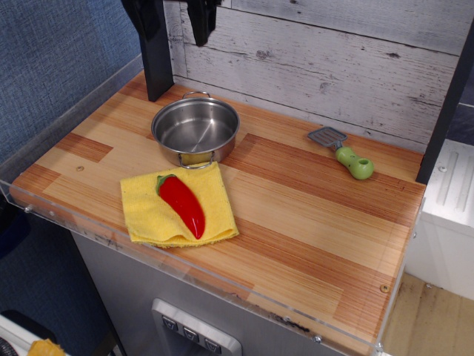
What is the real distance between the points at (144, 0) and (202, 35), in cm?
6.0
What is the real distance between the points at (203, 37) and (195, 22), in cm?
1.5
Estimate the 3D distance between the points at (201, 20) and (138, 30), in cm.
6.9
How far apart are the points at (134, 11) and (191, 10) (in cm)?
5.7
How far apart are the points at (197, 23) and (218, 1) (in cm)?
2.6
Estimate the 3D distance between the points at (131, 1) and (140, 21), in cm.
2.0
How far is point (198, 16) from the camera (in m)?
0.376
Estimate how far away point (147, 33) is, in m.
0.416
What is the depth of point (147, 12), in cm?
41.0
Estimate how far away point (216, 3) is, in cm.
37.1
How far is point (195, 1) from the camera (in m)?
0.365
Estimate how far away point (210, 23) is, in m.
0.407
